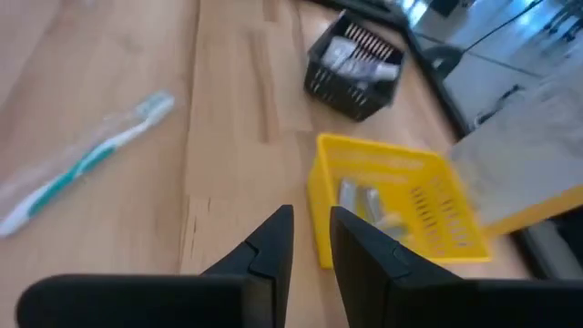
closest to cam between point column 29, row 175 and point column 445, row 272?
Point column 445, row 272
Give me the range from the camera to point column 447, row 21. Answer in centimetres.
Around 330.5 cm
what depth is point column 178, row 155 at
Answer in centimetres.
Around 26.0 cm
So how far away from us is point column 342, row 142 in this picture in centimetres?
Around 26.5 cm
What's the distance from my viewpoint to point column 232, row 232 in centimetres?
Around 24.0 cm
So how far away from us is point column 63, row 65 in this picture in centimetres?
Around 26.7 cm
